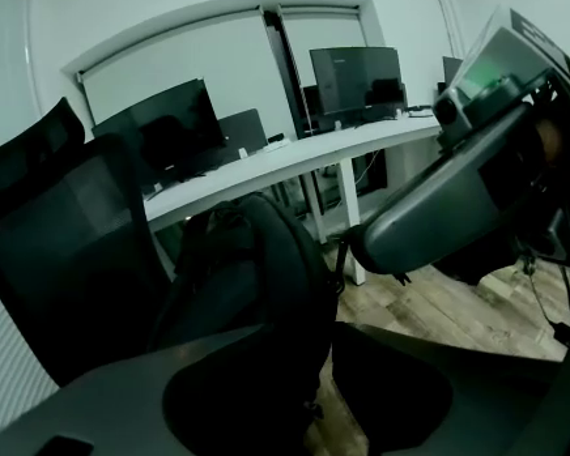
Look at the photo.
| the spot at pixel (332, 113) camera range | 1048 mm. |
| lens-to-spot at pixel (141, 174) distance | 915 mm. |
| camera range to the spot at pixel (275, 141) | 1120 mm. |
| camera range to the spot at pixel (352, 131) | 989 mm. |
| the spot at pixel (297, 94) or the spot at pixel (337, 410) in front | The spot at pixel (337, 410). |
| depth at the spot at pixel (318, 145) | 793 mm. |
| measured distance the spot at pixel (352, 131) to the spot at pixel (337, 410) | 1341 mm. |
